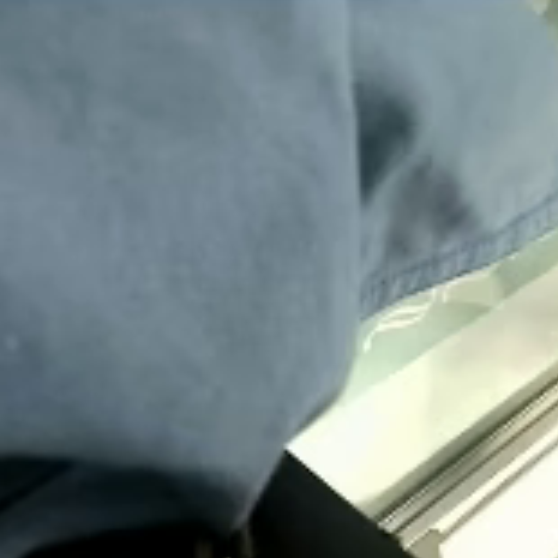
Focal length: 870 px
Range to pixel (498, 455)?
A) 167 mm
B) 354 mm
B

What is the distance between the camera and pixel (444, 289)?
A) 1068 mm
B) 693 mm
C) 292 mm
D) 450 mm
C

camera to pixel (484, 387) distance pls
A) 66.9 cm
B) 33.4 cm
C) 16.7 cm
B

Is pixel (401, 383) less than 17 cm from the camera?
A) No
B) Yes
A

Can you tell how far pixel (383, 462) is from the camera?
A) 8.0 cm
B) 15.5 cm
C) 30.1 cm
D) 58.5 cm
C

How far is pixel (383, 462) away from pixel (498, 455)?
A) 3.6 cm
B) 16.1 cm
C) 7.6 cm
C

